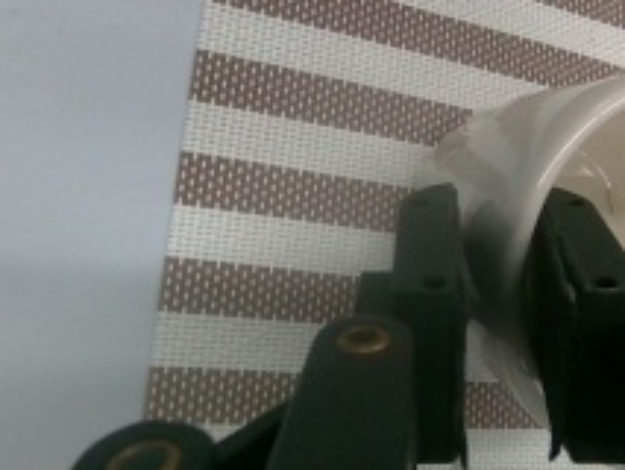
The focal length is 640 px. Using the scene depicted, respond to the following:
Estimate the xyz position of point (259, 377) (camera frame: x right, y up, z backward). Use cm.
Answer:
(-1.1, -3.1, -14.6)

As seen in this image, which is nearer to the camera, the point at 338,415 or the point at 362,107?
the point at 338,415

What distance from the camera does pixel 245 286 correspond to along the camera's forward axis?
0.145 meters

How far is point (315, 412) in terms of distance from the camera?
61mm

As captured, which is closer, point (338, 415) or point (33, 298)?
point (338, 415)

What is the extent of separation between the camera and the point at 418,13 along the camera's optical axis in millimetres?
154

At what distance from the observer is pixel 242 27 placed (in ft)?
0.478

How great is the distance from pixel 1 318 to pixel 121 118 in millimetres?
45

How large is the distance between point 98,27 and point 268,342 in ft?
0.247

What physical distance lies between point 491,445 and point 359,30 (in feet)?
0.353

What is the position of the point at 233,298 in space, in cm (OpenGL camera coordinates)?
(-1.6, -1.4, -14.5)

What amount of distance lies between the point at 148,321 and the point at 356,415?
0.292 ft

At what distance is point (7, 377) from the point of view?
0.136m

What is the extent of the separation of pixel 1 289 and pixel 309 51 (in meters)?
0.080

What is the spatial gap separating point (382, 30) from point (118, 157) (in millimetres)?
67

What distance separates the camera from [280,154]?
14.7 cm

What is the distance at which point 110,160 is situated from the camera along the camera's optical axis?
14.0 centimetres

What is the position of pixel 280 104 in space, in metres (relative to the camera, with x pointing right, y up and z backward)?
(-0.007, 0.030, -0.147)

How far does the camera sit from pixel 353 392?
6.3 cm

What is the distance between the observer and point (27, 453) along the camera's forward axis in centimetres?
13.7
